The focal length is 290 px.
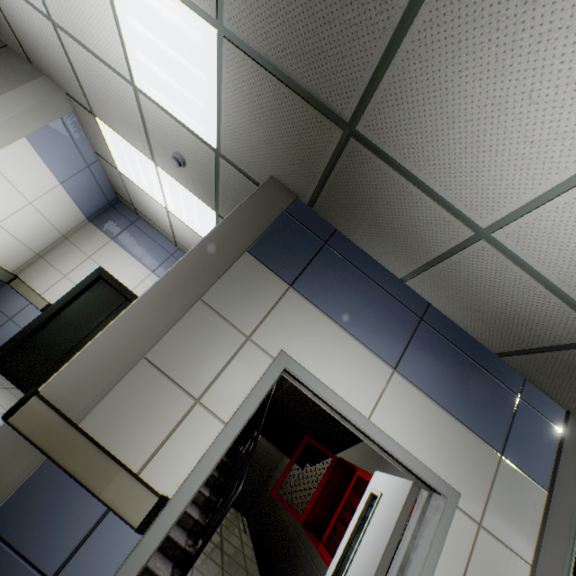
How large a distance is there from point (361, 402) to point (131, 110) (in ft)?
11.7

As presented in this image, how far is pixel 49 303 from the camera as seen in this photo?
190 inches

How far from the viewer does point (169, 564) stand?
2.95 m

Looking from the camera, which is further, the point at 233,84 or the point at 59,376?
the point at 233,84

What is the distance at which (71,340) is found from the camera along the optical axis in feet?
16.0

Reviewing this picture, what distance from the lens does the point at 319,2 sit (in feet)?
4.41

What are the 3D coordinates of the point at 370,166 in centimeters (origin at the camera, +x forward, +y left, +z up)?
(182, -52, 77)

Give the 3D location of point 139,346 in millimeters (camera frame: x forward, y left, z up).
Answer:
(1778, 920, -364)

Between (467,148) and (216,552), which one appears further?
(216,552)

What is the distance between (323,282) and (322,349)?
1.71 ft

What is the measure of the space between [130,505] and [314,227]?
7.04ft

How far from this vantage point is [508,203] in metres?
1.50

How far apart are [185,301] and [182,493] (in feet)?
3.61

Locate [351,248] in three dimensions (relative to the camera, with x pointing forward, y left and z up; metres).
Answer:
(2.42, -0.53, 0.33)

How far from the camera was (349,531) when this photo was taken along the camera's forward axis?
8.84ft

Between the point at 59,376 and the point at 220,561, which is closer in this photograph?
the point at 59,376

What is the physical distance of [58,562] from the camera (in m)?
1.41

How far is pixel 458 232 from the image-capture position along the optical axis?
1788 millimetres

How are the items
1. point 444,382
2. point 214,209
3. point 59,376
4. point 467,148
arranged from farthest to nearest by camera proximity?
1. point 214,209
2. point 444,382
3. point 59,376
4. point 467,148

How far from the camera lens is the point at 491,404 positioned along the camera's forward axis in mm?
2256

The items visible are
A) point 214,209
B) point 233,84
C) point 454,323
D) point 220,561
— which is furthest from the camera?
point 220,561

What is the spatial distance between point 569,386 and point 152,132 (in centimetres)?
441

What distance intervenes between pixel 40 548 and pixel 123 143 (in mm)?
3989
